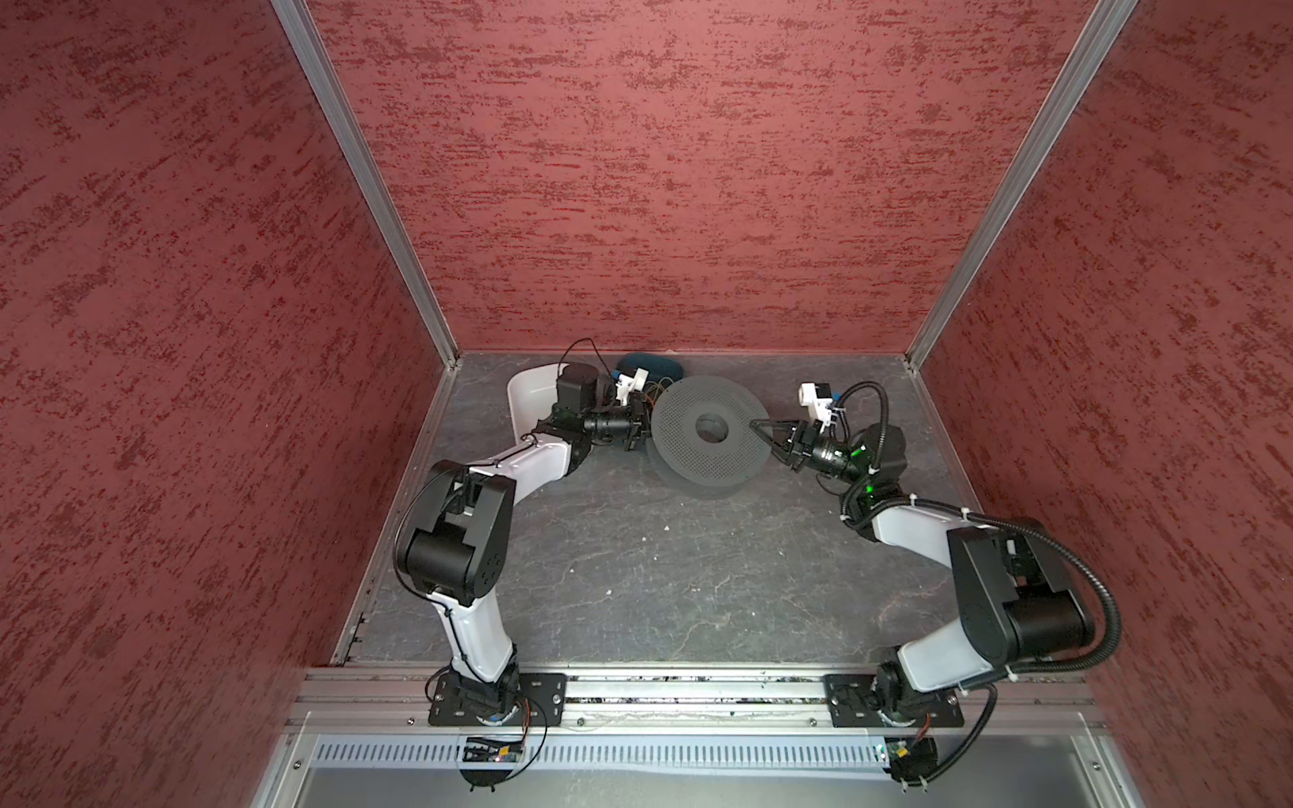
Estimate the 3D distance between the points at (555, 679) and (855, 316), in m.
0.992
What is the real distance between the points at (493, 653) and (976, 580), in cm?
56.7
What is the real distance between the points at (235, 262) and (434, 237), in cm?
42.6
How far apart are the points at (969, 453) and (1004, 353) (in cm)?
23.7
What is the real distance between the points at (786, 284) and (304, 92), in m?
0.937
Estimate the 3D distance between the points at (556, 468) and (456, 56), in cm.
66.4
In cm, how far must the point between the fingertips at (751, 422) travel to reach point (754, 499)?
25.1
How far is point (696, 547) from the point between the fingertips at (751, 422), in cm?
28.2
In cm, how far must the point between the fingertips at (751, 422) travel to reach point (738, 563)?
28.5
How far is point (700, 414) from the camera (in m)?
0.799
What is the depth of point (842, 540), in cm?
93.0
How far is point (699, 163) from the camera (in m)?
0.884
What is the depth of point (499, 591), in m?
0.873
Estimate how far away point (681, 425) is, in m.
0.782
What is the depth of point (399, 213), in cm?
98.2
